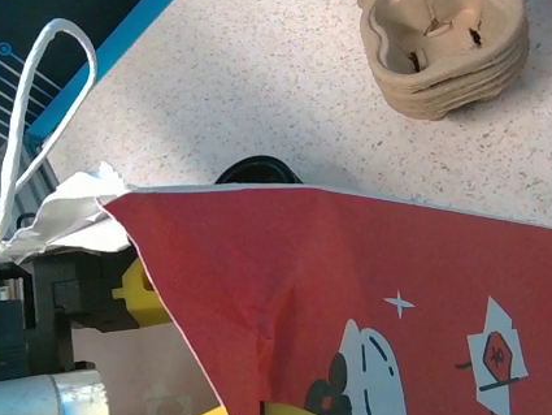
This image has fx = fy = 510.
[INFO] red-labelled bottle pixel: Can't see any red-labelled bottle.
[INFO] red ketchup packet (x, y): Not found.
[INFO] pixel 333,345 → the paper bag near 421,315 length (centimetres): 4
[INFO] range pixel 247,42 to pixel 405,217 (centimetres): 49
